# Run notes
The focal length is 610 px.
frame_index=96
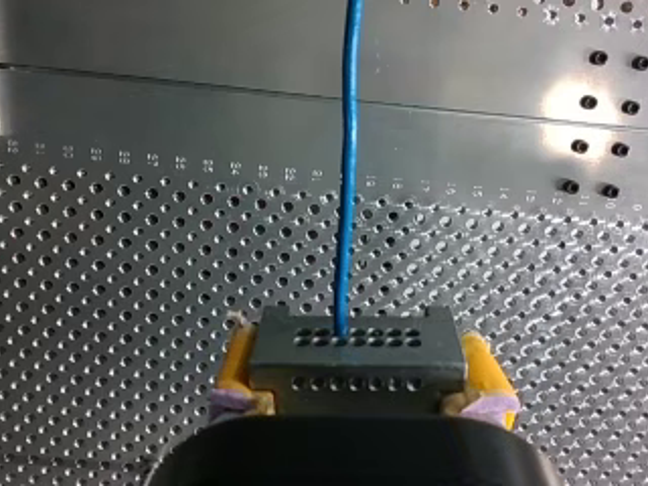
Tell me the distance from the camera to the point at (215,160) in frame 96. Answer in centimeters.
44.9 cm
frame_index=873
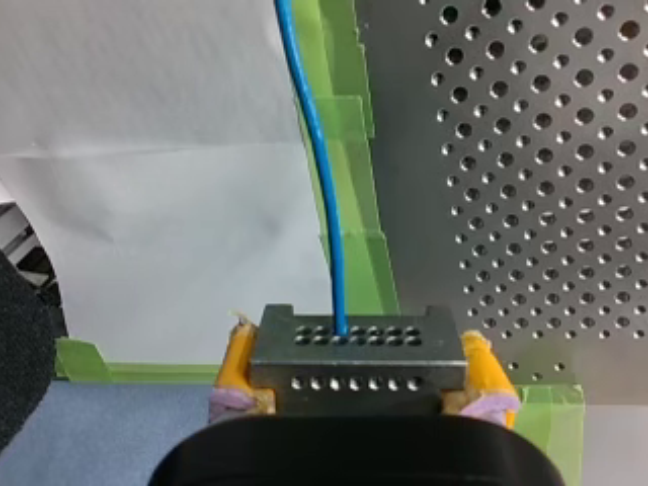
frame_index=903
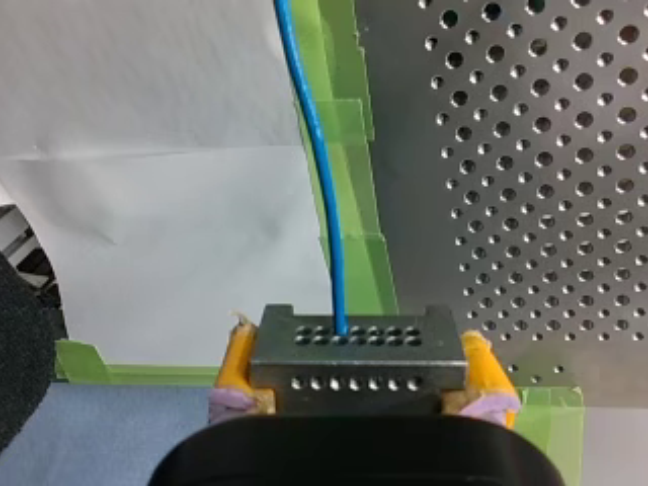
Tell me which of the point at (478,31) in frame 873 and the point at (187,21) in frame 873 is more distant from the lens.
The point at (187,21) in frame 873
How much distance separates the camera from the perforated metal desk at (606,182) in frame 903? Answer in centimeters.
32.0 cm
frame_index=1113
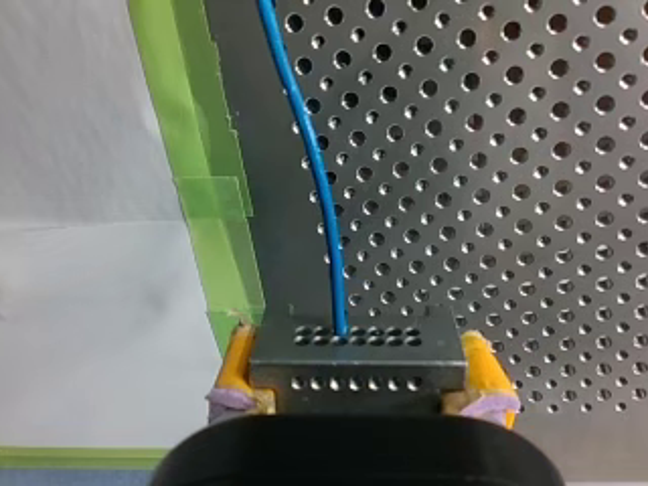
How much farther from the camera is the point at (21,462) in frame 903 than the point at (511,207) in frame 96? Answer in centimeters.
21.1 cm
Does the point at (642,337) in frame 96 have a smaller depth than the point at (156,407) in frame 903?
Yes
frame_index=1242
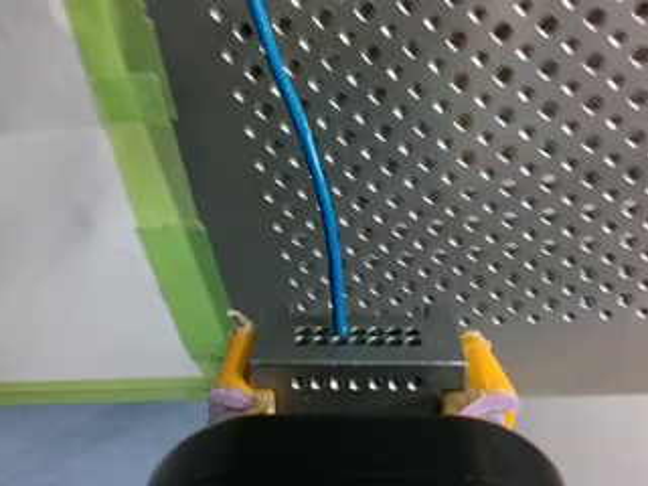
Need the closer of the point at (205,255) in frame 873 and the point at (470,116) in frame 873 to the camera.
The point at (470,116) in frame 873
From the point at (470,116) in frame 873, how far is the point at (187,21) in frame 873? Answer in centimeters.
16.2 cm
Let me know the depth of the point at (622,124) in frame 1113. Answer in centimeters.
28.7 cm
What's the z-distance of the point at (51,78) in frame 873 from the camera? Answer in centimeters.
40.4 cm
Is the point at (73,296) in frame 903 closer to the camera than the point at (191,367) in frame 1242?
No
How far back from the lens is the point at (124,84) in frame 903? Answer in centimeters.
38.4 cm
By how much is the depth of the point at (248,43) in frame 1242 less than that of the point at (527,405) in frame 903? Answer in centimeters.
13.2 cm
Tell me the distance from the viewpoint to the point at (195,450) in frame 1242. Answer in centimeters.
8.2 cm
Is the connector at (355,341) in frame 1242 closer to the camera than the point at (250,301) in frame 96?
Yes
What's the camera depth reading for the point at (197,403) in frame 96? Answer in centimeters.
50.6 cm
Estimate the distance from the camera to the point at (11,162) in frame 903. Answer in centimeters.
46.7 cm
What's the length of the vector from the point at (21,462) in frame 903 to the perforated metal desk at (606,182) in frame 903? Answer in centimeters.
64.1 cm
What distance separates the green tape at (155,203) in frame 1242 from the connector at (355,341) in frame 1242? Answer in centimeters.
27.0 cm
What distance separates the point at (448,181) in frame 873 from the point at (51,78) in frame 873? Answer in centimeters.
26.2 cm
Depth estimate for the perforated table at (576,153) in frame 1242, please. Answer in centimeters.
29.8 cm
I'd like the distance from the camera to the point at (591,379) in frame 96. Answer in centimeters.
49.0 cm
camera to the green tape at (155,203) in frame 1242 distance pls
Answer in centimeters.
36.2 cm
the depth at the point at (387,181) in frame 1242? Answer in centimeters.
32.6 cm
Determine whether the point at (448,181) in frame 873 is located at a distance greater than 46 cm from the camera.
No
